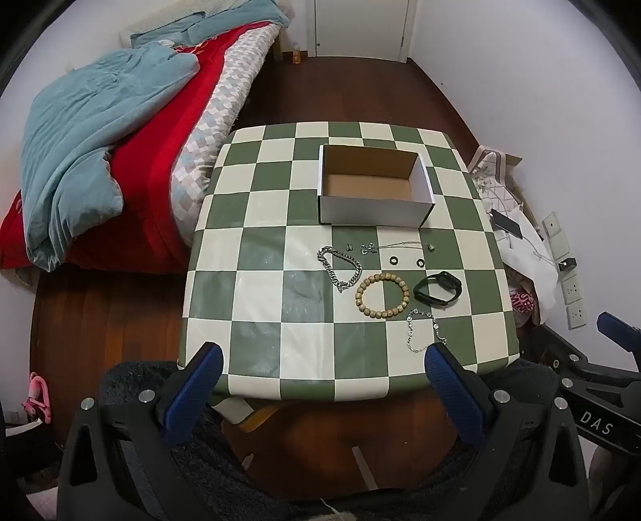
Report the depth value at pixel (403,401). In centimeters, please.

67.1 centimeters

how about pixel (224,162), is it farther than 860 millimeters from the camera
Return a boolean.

false

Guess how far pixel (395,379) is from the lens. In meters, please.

0.308 meters

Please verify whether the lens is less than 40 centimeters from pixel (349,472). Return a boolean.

false

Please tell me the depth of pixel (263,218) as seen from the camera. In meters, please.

0.403 meters

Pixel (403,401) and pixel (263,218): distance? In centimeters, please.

66.9 centimeters

